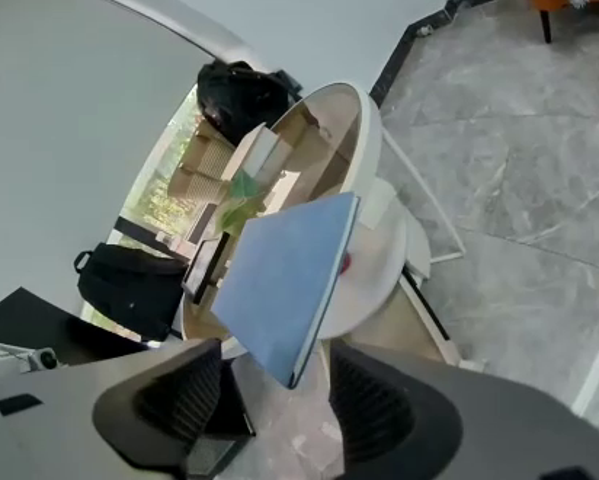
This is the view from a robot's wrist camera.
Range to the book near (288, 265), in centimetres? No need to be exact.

roughly 17 centimetres

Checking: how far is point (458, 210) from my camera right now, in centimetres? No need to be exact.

roughly 56 centimetres

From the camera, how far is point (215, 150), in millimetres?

roughly 823 millimetres

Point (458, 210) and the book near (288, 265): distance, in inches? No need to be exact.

roughly 24 inches

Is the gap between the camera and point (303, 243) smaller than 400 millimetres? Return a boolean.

true

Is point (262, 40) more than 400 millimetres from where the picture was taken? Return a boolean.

true

